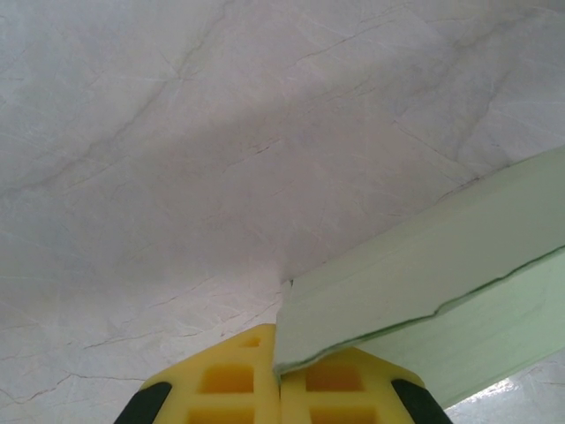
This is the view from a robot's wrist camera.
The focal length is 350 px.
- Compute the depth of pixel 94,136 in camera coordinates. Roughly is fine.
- Approximately 9 inches.
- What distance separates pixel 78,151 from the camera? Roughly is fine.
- Approximately 9 inches.
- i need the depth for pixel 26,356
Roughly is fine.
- Approximately 8 inches.
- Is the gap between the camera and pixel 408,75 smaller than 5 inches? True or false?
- False.
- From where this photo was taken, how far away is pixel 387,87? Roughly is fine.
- Approximately 8 inches.
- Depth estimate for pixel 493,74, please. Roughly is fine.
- Approximately 8 inches.
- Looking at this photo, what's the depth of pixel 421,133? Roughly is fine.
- Approximately 8 inches.
